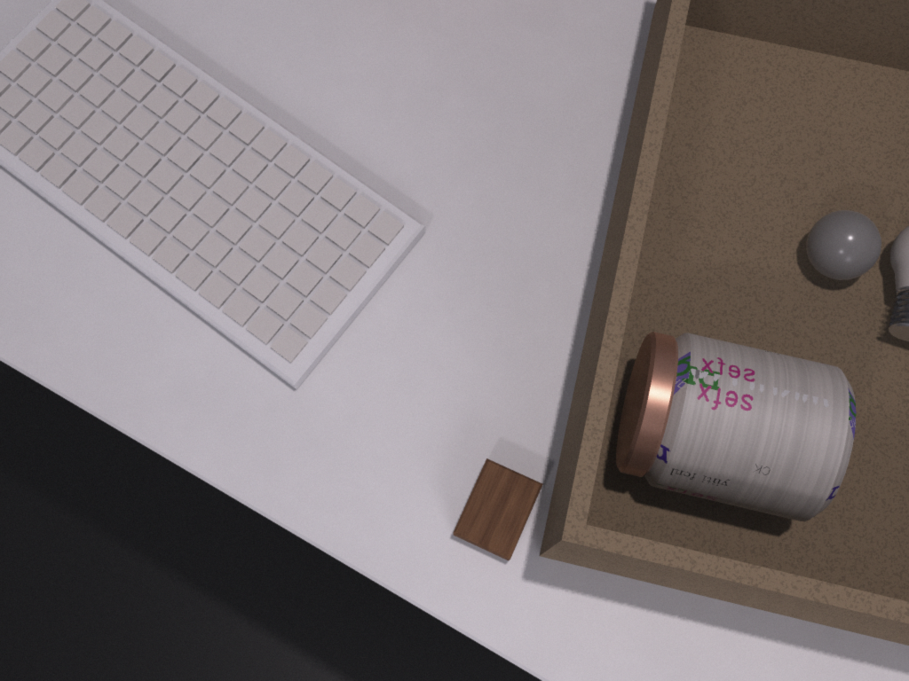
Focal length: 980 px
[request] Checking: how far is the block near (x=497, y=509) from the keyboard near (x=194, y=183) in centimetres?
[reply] The distance is about 27.8 centimetres.
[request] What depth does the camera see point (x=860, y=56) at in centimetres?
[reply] I'd estimate 65.5 centimetres.
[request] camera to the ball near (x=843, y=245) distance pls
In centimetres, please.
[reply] The ball near (x=843, y=245) sits about 58.1 centimetres away.
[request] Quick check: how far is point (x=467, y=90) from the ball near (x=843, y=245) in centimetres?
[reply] 26.0 centimetres
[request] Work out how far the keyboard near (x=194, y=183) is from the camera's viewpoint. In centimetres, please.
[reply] 61.8 centimetres, roughly.
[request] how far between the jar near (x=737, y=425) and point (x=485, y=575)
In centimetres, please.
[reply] roughly 17.1 centimetres
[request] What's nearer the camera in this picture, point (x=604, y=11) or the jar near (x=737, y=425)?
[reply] It's the jar near (x=737, y=425).
